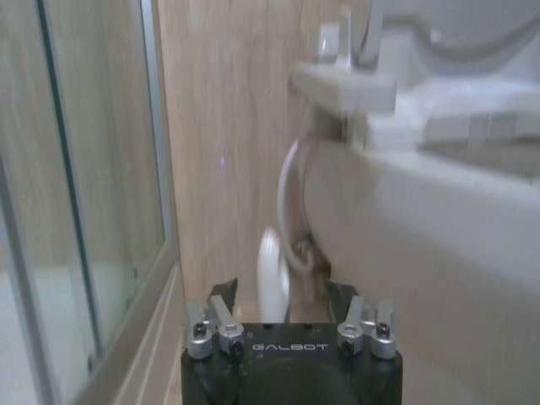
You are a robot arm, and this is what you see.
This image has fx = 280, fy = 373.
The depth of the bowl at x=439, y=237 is 10.6 inches.
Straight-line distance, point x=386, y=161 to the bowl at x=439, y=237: 3.8 inches.
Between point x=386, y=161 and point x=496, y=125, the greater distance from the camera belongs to point x=496, y=125.
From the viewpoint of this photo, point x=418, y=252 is 11.4 inches away.
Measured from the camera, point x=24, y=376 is 13.5 inches away.
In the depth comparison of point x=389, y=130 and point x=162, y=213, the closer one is point x=389, y=130.
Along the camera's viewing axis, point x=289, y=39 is 29.7 inches out.
